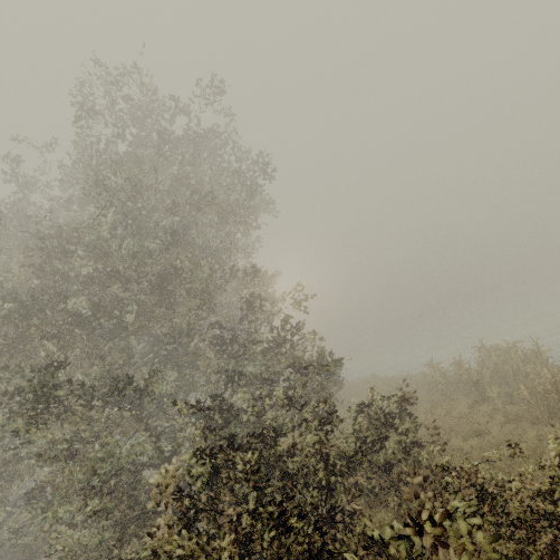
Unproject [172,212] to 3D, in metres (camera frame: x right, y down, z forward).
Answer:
(-3.14, -1.91, 10.57)

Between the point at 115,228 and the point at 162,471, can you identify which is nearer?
the point at 162,471

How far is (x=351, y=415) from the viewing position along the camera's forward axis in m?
10.7

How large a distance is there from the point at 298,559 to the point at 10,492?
33.7 feet

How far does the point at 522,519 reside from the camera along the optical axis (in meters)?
4.88

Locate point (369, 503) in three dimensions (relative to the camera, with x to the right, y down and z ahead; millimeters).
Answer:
(2789, 6999, 10566)

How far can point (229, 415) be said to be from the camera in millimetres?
9511

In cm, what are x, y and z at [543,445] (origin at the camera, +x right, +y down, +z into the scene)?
(739, 468, 967)

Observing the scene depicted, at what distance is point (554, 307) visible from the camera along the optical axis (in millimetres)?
31720

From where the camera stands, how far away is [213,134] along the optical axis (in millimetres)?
14528

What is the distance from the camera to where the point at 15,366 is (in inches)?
316

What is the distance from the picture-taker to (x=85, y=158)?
437 inches

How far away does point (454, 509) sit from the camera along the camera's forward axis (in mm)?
4054

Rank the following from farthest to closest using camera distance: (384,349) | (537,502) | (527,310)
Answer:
1. (384,349)
2. (527,310)
3. (537,502)

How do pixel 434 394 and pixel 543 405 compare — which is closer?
pixel 543 405

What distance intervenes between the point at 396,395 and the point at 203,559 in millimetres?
8121

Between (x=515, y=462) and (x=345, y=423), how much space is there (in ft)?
37.4

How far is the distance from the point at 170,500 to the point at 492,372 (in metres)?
17.3

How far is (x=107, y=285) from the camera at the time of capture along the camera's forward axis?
1020cm

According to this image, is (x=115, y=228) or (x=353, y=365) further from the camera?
(x=353, y=365)

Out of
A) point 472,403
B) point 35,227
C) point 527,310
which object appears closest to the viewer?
point 35,227

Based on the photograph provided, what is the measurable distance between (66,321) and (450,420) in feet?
46.6
